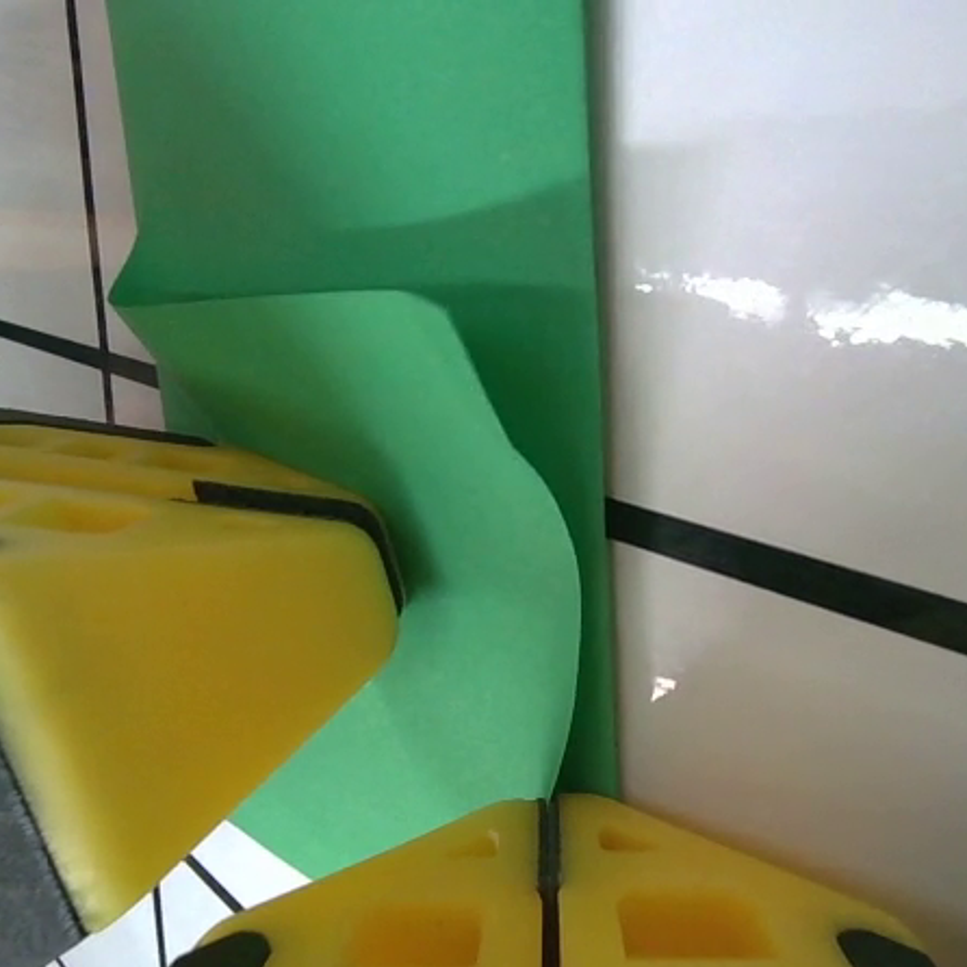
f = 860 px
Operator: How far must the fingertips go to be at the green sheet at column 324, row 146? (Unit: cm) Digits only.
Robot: 8.3
